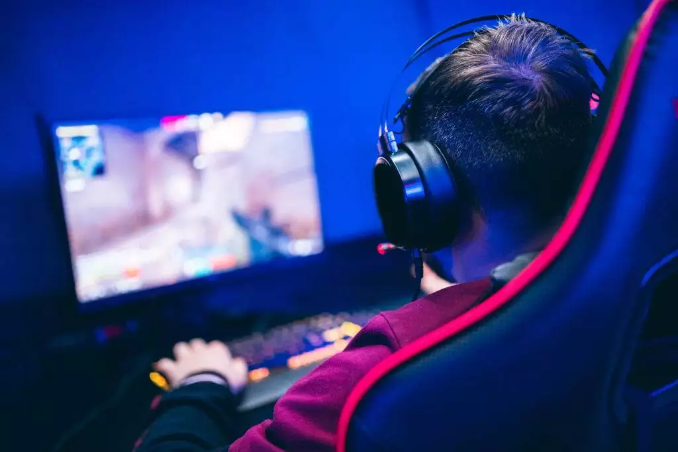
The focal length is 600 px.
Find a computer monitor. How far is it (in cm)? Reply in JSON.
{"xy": [184, 196], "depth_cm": 95.9}
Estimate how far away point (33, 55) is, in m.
0.958
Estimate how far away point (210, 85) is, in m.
1.113
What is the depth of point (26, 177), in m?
0.960
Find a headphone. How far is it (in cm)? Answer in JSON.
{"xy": [428, 165], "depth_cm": 55.9}
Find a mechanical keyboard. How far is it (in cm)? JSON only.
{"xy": [292, 352], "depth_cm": 87.2}
